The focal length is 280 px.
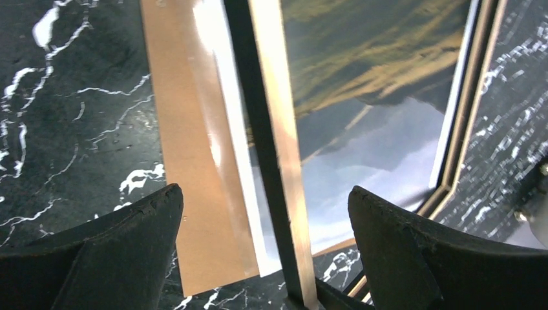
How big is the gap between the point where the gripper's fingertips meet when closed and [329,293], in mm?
122

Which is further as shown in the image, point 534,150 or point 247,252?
point 534,150

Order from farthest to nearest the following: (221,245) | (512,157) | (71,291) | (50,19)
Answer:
(512,157)
(221,245)
(50,19)
(71,291)

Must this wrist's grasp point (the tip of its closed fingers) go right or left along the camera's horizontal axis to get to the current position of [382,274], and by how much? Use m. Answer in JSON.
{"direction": "right", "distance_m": 0.046}

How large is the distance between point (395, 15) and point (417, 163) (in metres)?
0.21

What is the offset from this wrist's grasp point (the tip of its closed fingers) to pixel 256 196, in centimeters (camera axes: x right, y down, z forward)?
(-1.1, 2.4, 14.9)

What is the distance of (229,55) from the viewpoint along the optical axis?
0.22 meters

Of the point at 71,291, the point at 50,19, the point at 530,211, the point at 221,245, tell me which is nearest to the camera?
the point at 71,291

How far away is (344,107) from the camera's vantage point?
29.0 cm

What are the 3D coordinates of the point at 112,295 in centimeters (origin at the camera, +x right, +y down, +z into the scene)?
(-4.7, 4.2, 8.3)

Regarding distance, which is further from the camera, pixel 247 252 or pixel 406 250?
pixel 247 252

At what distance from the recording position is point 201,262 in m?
0.31

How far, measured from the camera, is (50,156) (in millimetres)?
207

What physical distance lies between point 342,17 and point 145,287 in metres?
0.25

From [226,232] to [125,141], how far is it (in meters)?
0.14

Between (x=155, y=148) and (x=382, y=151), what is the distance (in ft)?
0.85

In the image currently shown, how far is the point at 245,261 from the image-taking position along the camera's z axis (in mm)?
340

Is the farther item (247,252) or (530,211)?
(530,211)

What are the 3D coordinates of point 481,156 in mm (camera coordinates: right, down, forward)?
(355, -2, 460)

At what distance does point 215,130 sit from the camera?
0.809 ft

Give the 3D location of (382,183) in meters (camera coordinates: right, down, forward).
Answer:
(0.154, 0.034, 0.377)

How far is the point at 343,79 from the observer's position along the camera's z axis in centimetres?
27.3

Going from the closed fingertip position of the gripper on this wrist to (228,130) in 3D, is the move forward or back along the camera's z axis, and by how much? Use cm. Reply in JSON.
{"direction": "forward", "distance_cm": 10.2}

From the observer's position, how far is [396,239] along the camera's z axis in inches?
3.69

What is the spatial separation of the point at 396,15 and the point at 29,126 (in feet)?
1.06

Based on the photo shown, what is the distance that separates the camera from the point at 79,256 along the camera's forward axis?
0.224 ft

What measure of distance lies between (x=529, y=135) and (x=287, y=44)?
1.712 ft
